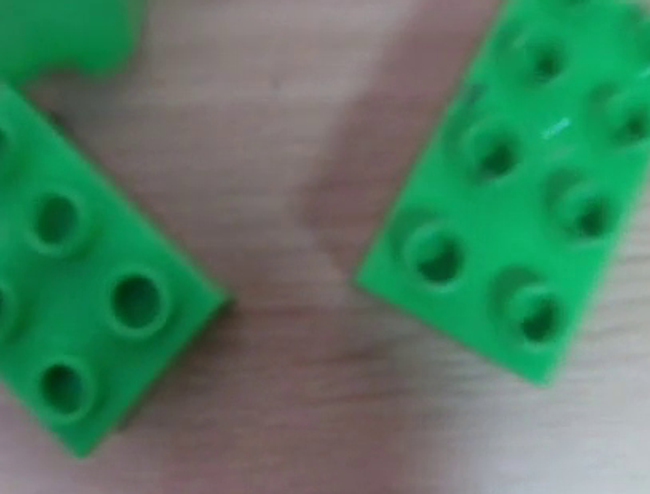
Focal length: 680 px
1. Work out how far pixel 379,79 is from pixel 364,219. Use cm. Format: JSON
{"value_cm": 2.4}
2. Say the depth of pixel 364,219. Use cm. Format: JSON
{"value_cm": 10.9}
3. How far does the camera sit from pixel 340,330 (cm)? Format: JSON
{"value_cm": 10.8}
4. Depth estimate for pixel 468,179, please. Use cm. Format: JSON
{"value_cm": 9.0}
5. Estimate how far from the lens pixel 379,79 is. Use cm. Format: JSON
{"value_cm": 11.0}
